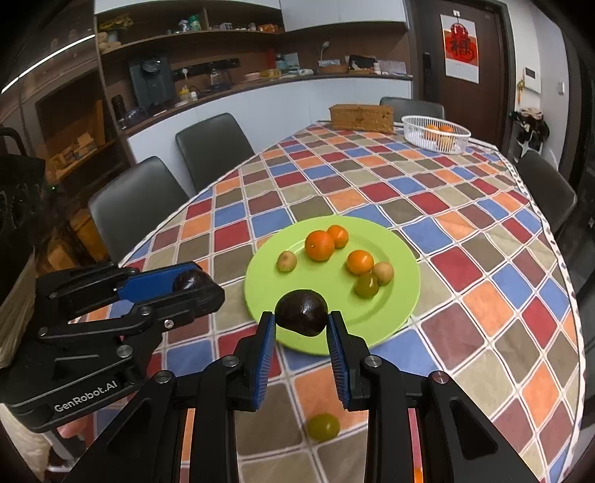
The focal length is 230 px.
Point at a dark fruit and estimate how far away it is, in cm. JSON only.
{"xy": [302, 311], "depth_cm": 11.5}
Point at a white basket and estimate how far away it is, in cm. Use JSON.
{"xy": [445, 143], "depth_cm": 56.5}
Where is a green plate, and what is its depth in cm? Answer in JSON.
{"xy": [372, 319], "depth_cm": 23.2}
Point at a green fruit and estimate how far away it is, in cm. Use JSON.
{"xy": [323, 428], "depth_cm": 15.2}
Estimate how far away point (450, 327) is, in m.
0.217
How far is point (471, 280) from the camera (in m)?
0.255
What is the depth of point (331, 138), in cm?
74.4
